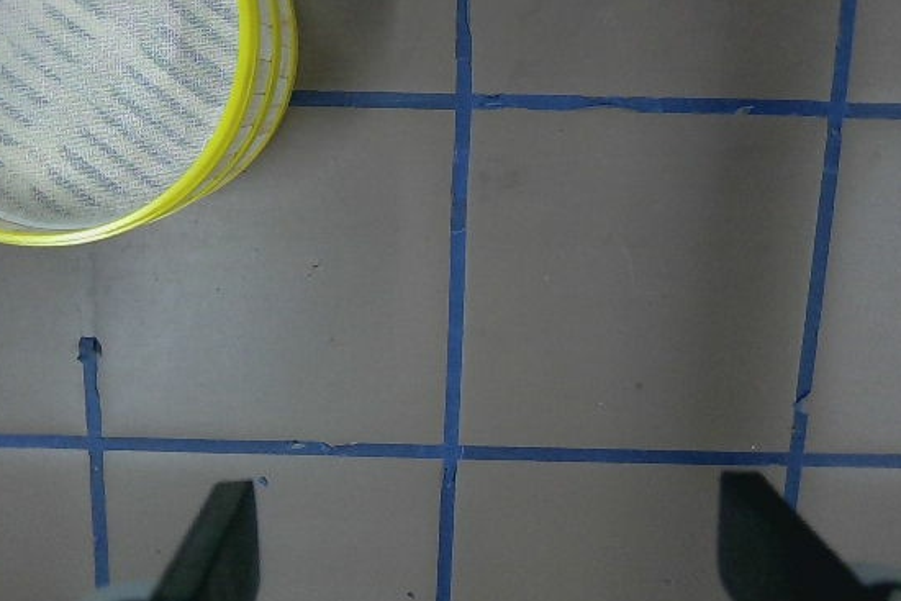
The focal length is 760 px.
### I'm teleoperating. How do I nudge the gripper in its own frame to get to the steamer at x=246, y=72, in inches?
Left: 3.8 in, up: 4.1 in, forward: 8.3 in

